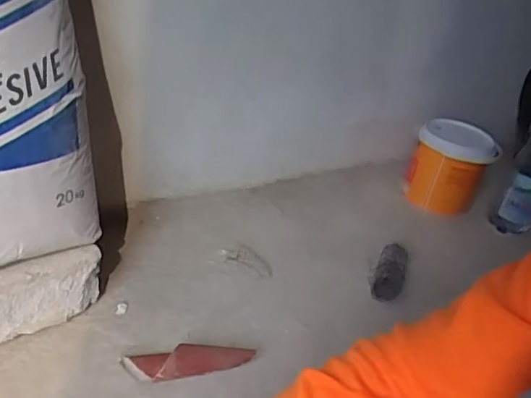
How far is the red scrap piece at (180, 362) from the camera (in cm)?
70.7
